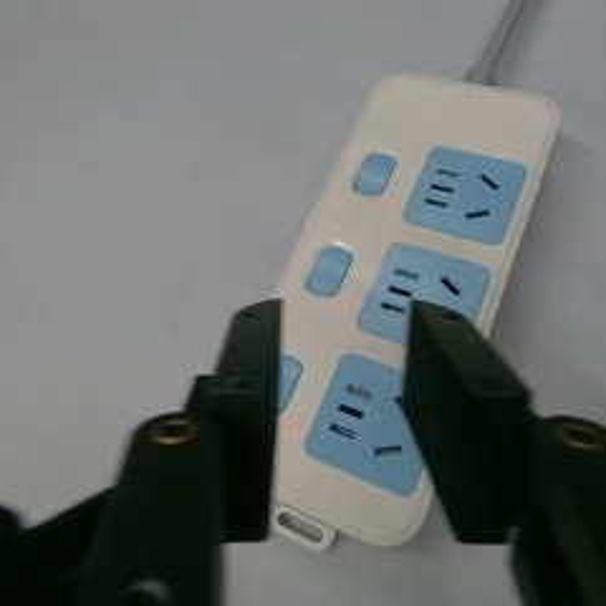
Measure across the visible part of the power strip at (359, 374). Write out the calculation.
Physical size: about 17.4 cm
Edges: (300, 544), (461, 84)
Apparent size = sqrt((461 - 300)^2 + (544 - 84)^2) = 487 px
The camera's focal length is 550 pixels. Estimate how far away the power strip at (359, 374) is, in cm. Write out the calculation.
Distance from the camera = focal length * physical size / apparent size = 550 * 17.4 / 487 = 19.7 cm
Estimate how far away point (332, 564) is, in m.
0.175
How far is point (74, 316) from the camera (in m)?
0.237
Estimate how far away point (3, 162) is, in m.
0.289
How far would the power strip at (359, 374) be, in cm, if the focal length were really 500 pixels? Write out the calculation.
Distance from the camera = focal length * physical size / apparent size = 500 * 17.4 / 487 = 17.9 cm
